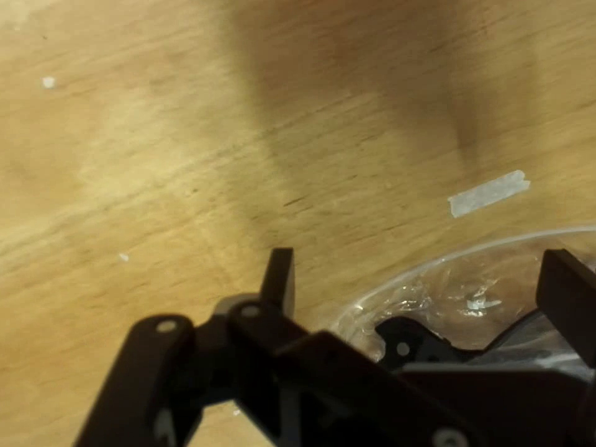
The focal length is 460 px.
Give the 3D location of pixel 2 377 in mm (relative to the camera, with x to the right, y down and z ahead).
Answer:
(-167, 87, 275)

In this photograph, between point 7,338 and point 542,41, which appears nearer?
point 542,41

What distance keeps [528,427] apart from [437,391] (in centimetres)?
1.7

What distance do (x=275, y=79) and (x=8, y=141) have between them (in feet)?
0.405

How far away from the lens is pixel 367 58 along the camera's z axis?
7.69 inches

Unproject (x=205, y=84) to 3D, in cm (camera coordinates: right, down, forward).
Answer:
(-4.0, -6.1, 20.4)

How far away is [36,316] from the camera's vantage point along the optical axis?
0.840ft

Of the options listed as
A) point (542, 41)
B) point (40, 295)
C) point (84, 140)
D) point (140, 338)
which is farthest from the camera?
point (40, 295)

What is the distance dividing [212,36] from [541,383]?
6.94 inches

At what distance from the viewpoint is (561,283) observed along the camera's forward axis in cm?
13.9

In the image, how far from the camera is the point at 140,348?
10.1 centimetres

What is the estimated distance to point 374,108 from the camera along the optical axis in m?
0.205

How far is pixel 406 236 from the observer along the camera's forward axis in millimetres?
234

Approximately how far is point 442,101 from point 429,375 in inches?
5.74

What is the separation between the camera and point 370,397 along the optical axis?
0.254ft

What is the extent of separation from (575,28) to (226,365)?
0.647 ft

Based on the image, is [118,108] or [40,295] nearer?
[118,108]

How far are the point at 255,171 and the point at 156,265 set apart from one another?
7.4cm

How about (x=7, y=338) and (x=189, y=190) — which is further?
(x=7, y=338)

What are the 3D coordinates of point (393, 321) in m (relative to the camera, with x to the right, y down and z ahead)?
(0.054, 0.055, 0.252)

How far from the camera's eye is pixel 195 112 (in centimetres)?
20.9

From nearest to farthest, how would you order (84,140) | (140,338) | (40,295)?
(140,338) → (84,140) → (40,295)

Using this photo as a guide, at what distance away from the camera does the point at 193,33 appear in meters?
0.195
